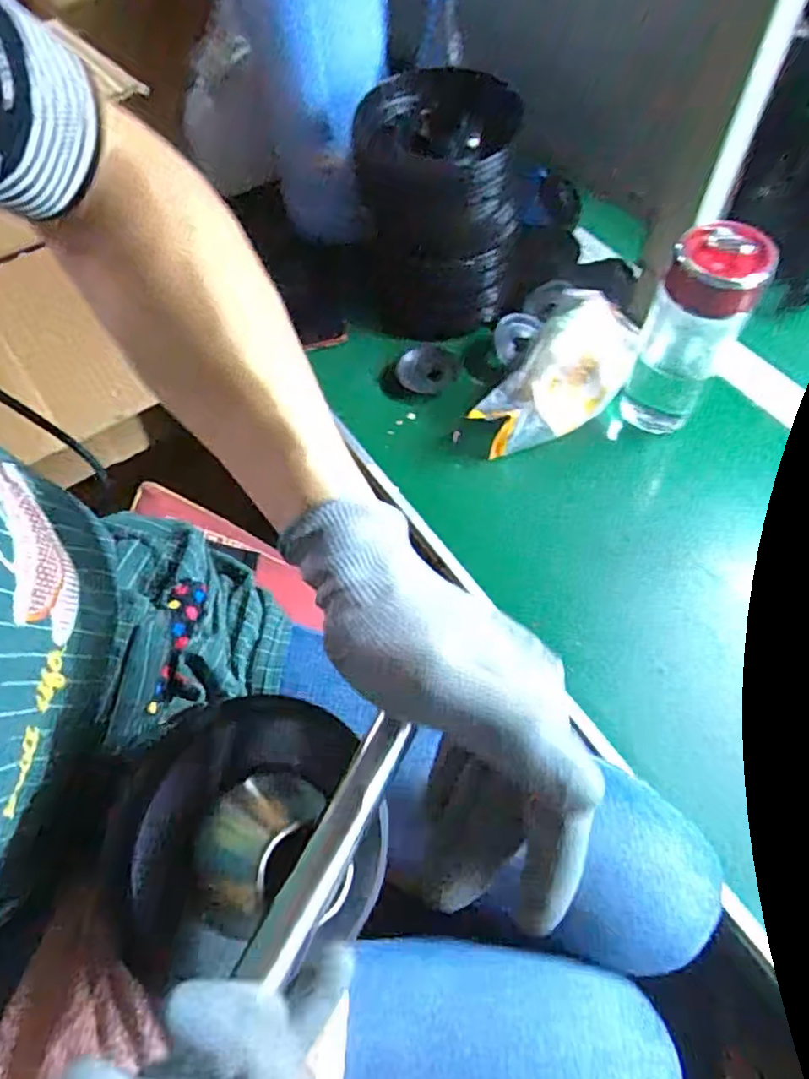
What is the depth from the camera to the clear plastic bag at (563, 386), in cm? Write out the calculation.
Edge pixels: (614, 306), (491, 460)
Physical size across the view ≈ 18.2 cm
Size in pixels = √((614 - 491)² + (460 - 306)²) = 197 px
Focal length ≈ 640 px
Distance from the camera = focal length · physical size / size in pixels = 640 · 18.2 / 197 = 59.1 cm
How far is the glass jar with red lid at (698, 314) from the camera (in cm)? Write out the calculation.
Edge pixels: (744, 225), (629, 425)
Physical size across the view ≈ 18.8 cm
Size in pixels = √((744 - 629)² + (425 - 225)²) = 231 px
Distance from the camera = focal length · physical size / size in pixels = 640 · 18.8 / 231 = 52.1 cm
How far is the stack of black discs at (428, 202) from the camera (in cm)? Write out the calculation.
Edge pixels: (437, 67), (437, 341)
Physical size across the view ≈ 25.9 cm
Size in pixels = 341 - 67 = 274 px
Distance from the camera = focal length · physical size / size in pixels = 640 · 25.9 / 274 = 60.5 cm
